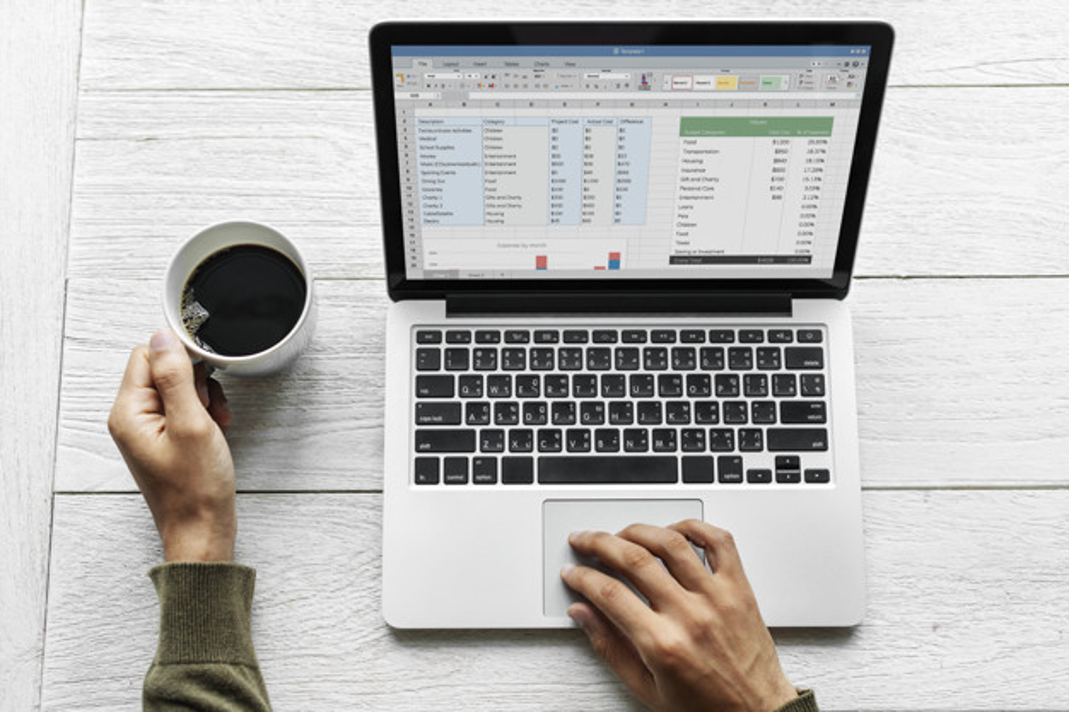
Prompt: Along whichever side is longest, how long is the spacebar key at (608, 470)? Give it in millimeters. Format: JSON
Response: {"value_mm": 91}

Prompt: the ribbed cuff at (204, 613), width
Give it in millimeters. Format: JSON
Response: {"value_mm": 67}

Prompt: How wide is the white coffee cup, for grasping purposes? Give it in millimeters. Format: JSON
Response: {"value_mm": 94}

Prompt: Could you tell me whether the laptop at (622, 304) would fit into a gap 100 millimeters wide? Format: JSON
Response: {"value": false}

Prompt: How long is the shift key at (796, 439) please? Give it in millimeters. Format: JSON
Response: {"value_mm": 40}

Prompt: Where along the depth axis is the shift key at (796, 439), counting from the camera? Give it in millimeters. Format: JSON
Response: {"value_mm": 903}

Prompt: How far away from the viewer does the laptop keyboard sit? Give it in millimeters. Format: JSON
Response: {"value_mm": 904}

